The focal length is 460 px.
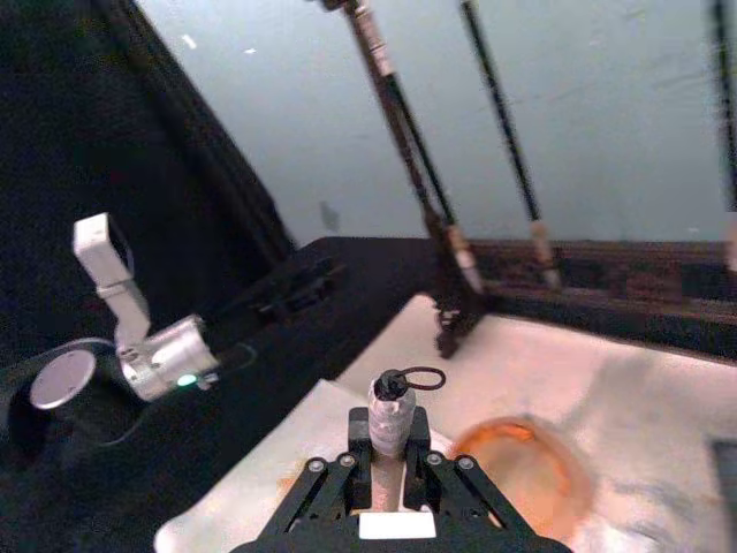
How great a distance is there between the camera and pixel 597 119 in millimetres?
435

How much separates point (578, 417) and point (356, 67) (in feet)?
1.656

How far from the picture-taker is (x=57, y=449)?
0.732 metres

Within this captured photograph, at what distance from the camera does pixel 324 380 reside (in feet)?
1.726

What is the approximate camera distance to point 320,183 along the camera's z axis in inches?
33.89

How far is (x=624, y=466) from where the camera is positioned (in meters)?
0.294

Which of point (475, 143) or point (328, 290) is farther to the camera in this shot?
point (475, 143)

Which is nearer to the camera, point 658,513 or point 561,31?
point 658,513

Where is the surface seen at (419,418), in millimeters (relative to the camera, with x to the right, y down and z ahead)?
(18, 46, 148)

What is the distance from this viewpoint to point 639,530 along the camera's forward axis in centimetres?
26.1

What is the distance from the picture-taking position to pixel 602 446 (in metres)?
0.311

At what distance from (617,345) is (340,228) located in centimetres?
62.1

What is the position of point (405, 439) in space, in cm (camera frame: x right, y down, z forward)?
(1.3, 5.1, 14.2)

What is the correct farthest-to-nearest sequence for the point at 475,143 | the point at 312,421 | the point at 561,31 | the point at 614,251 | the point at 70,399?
the point at 475,143, the point at 312,421, the point at 561,31, the point at 70,399, the point at 614,251

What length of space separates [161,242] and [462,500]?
0.947 m

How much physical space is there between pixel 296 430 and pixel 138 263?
61.6 centimetres

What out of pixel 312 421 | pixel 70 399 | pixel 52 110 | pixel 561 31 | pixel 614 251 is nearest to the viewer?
pixel 614 251

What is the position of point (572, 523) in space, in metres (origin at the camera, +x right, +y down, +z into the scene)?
(0.126, 0.151, 0.274)

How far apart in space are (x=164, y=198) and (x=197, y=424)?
0.544 metres

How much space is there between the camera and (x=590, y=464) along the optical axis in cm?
30.6

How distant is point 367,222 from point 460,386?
0.465 metres

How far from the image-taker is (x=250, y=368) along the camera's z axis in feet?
2.087

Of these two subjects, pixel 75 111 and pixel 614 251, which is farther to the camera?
pixel 75 111
